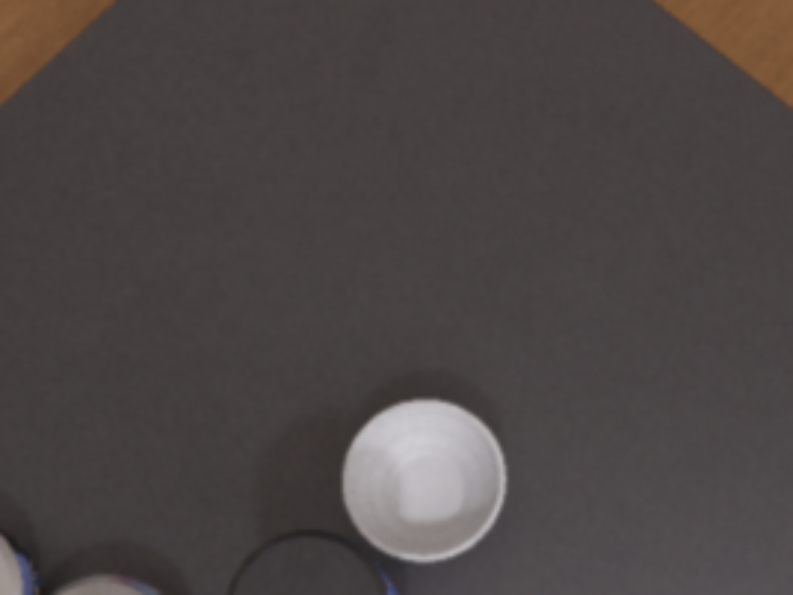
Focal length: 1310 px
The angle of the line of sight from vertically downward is 19°.
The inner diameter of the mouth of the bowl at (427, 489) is 8 cm.
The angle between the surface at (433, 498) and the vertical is 90°.
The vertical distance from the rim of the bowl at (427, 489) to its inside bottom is 3 cm.
